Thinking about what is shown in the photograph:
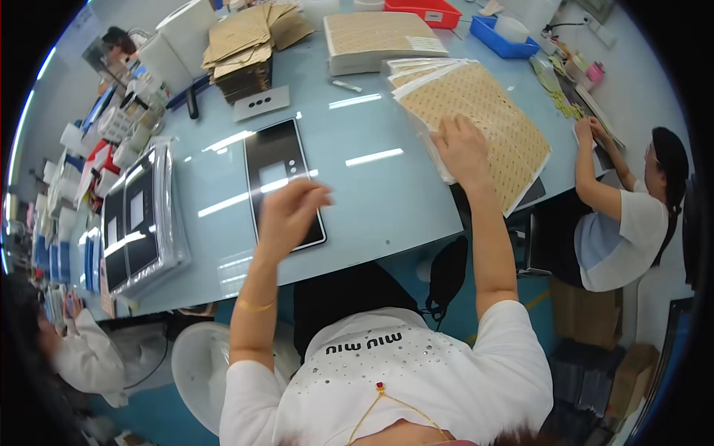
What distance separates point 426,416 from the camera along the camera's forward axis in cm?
14.8

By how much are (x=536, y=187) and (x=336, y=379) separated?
0.61 metres

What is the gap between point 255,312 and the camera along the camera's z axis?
29.4 cm

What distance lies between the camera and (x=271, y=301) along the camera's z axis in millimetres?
317

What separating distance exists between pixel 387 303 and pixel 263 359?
0.38 m

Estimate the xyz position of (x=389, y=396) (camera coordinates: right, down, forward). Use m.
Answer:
(0.038, 0.168, 0.187)

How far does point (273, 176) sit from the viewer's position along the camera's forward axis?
16.72 inches

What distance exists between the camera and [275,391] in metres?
0.24

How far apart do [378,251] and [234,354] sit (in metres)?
0.30

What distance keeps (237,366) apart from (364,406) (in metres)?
0.19

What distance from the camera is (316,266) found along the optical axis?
0.38 meters

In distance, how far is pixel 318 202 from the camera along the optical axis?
278 millimetres

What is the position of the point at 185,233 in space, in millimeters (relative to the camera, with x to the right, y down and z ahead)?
(-355, 3, 391)

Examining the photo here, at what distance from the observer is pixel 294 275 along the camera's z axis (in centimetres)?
37.7

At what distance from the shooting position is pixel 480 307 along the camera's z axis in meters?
0.34

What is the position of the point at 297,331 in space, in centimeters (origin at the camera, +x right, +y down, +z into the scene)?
(-14.7, 27.0, 56.6)
